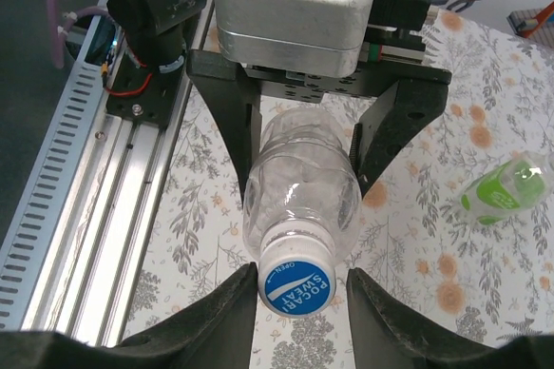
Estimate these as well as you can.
To grab the small round screw cap @ x=295, y=283 from the side while staying clear of the green-tinted plastic bottle @ x=499, y=187, approach from its right or left side, camera's view?
left

Drawing a vertical line through the green-tinted plastic bottle @ x=499, y=187, how many of the small round screw cap @ x=295, y=283 and the green-tinted plastic bottle @ x=499, y=187 lie strictly to its right in the picture: one or none?
none

Would the green-tinted plastic bottle @ x=499, y=187 need a longer hook than the small round screw cap @ x=295, y=283 to pull it in to the camera?
yes

Suppose one were moved onto the camera's line of sight to the other, both keeping their distances. Which of the small round screw cap @ x=295, y=283 or the green-tinted plastic bottle @ x=499, y=187 would be blocked?
the green-tinted plastic bottle

